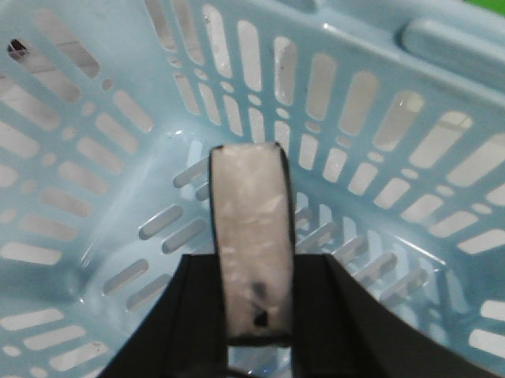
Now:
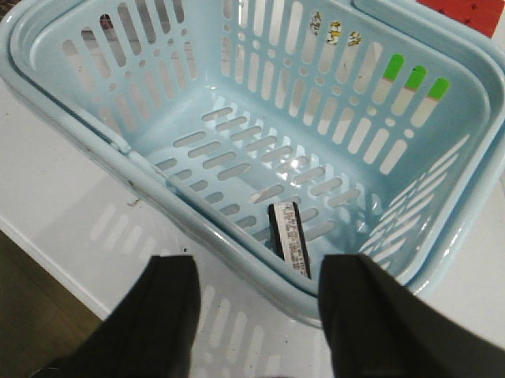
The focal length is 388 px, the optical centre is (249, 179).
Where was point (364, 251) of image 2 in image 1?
out of view
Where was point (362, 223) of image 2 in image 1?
[439, 328]
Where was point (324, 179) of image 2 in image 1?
[369, 260]
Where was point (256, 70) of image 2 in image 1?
[238, 113]
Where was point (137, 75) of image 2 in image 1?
[45, 179]
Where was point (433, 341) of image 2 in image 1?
on the gripper
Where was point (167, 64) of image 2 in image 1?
[94, 137]
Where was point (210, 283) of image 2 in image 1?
out of view
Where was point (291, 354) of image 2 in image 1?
out of view
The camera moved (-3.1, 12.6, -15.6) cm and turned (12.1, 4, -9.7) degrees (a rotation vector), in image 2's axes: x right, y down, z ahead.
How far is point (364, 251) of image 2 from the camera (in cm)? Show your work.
Match in image 1: out of view, so can't triangulate
Depth by eye ≈ 33.3 cm
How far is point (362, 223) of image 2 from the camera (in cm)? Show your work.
Match in image 1: (439, 328)
Lens distortion: small
Corrected for the turn = (439, 328) rotated by (-12.1, -4, 9.7) degrees = (390, 457)
Parallax in y = 457 - 223 = 234 px
Pixels from centre = 457 - 179 = 278 px
Depth = (focal length · move down - pixels from centre · move ahead) / parallax = (388 · 12.6 - 278 · (-15.6)) / 234 = (4888.8 - (-4336.8)) / 234 = 9225.6 / 234 = 39.4 cm
